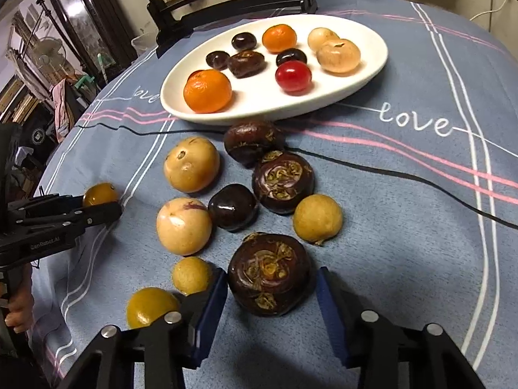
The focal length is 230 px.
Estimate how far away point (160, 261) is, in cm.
15.5
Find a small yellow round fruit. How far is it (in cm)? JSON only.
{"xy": [317, 216], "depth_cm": 12.1}
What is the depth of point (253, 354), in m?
0.11
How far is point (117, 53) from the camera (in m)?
0.96
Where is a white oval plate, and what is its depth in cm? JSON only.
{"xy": [259, 97], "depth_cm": 20.0}
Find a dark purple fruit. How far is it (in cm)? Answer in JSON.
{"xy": [270, 267], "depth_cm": 11.3}
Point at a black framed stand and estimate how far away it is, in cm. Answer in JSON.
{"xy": [173, 29], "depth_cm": 38.2}
